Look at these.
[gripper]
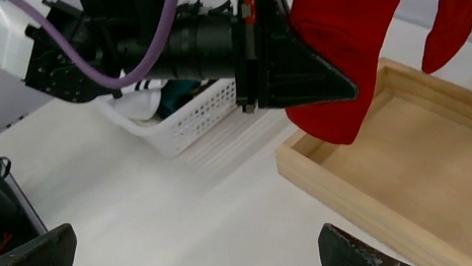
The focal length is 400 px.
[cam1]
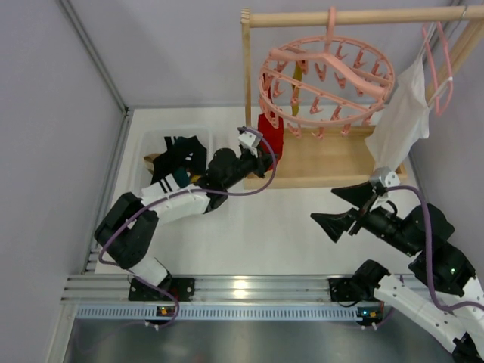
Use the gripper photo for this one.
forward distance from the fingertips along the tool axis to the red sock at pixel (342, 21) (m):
0.212
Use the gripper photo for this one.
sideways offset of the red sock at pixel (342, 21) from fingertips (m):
0.113 right
